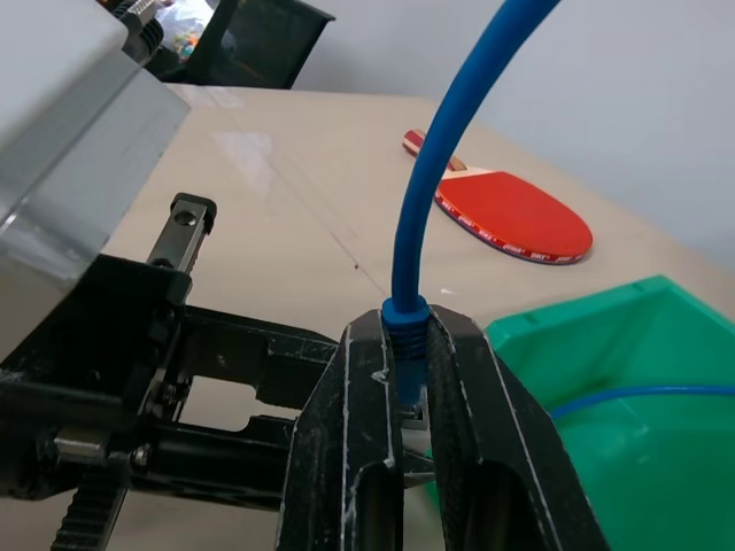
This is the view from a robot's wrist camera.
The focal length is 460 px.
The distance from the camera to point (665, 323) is 246 millimeters.
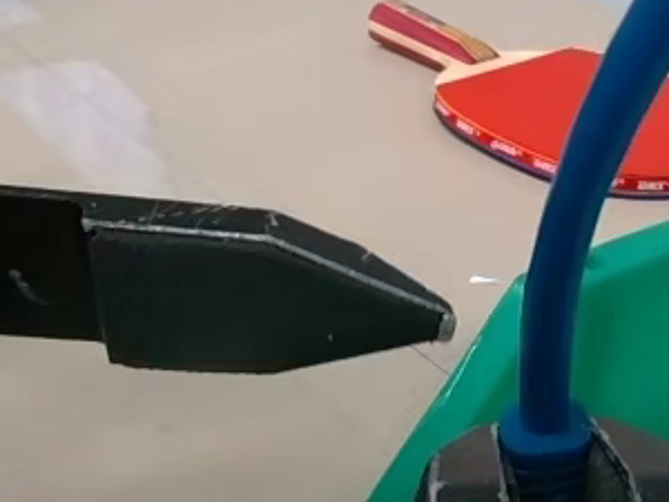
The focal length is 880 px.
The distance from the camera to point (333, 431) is 247 millimeters.
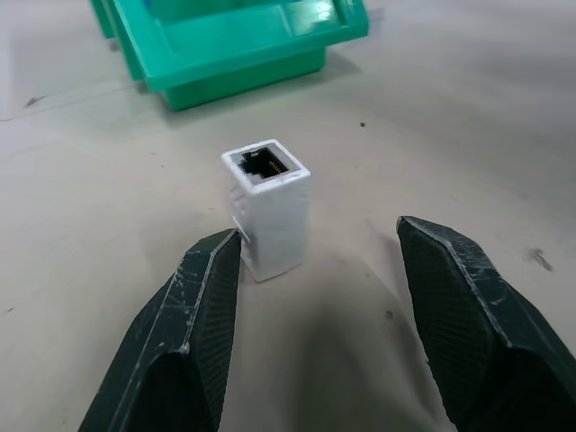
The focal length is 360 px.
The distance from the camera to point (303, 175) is 90 millimeters.
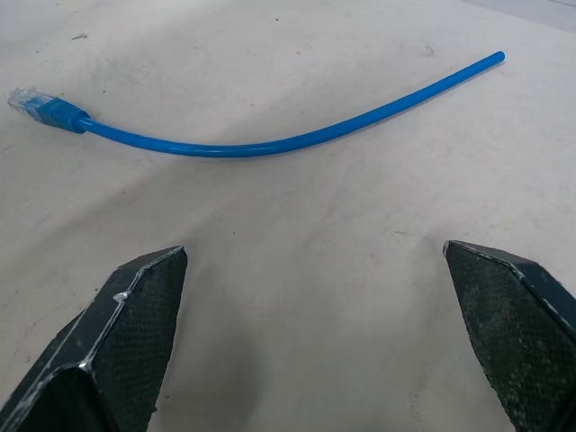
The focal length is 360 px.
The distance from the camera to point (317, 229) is 116 millimeters.
